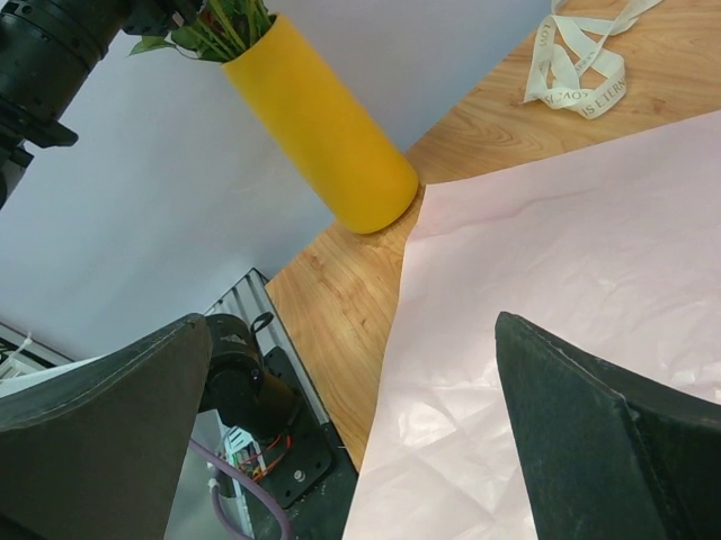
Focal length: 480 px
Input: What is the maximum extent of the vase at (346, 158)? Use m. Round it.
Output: 0.26 meters.
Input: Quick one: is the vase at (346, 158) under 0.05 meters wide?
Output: No.
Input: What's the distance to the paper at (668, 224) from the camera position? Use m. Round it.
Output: 0.40 meters.
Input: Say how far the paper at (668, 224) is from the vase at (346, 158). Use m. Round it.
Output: 0.33 meters.
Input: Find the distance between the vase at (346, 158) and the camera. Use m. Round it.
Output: 0.57 meters.
